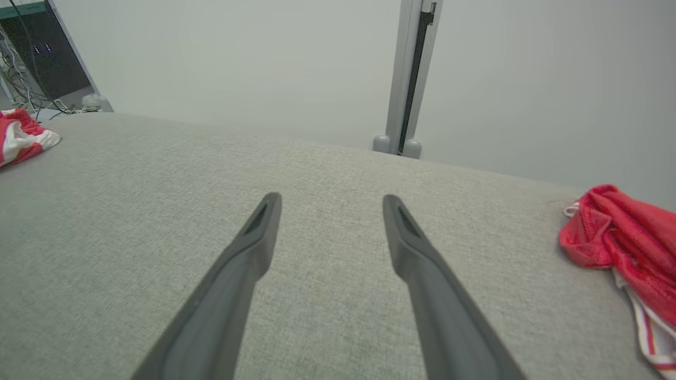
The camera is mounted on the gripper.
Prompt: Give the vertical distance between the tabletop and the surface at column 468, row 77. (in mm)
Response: 37

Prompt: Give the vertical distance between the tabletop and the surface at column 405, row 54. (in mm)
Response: 68

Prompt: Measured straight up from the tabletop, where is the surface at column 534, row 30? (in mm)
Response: 121

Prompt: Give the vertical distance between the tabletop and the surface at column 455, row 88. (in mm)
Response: 16

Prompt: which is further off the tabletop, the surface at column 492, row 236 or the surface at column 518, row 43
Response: surface at column 518, row 43

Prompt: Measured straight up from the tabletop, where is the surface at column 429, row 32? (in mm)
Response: 105

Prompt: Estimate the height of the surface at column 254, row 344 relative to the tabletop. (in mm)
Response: 0

